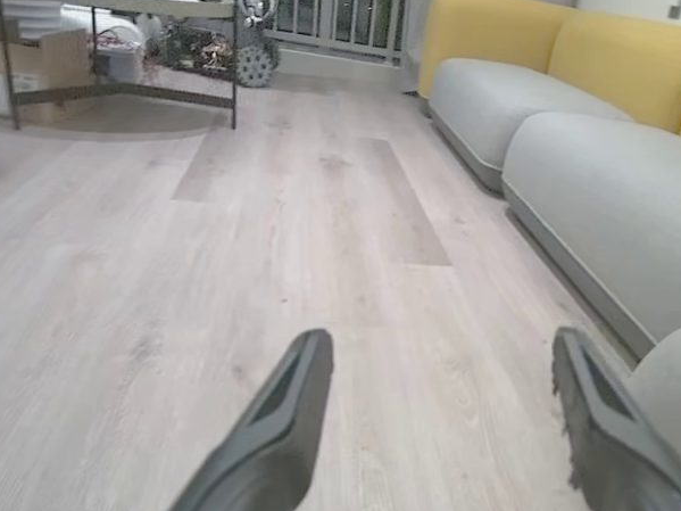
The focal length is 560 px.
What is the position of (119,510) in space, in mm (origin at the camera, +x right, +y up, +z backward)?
(-273, -319, -741)

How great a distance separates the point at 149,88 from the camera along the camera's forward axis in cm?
238.4

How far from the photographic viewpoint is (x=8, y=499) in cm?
75.1

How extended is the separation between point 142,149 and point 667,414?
1.838 meters

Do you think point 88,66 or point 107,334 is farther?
point 88,66

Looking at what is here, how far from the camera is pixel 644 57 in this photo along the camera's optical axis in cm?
199.4

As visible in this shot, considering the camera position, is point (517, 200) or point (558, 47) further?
point (558, 47)

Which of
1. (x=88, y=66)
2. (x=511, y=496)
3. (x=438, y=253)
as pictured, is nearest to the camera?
(x=511, y=496)

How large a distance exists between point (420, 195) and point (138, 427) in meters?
1.244

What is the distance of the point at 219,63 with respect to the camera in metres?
3.171

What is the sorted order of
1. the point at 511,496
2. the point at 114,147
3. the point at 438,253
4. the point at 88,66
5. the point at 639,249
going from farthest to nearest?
the point at 88,66 → the point at 114,147 → the point at 438,253 → the point at 639,249 → the point at 511,496

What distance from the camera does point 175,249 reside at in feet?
4.537

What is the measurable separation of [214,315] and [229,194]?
66.0cm

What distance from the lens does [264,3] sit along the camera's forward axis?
3.110 m

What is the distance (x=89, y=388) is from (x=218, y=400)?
0.640ft

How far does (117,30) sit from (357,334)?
2.376 meters

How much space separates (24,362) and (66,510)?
33.1 cm

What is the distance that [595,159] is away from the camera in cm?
129.2

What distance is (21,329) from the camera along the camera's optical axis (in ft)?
3.518

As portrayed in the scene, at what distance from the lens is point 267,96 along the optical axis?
2.945m

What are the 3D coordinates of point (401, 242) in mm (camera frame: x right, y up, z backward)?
(167, 36, -1526)

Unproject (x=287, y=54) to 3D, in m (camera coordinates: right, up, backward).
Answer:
(-0.326, 1.285, -3.725)

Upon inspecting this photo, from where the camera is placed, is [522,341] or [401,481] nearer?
[401,481]
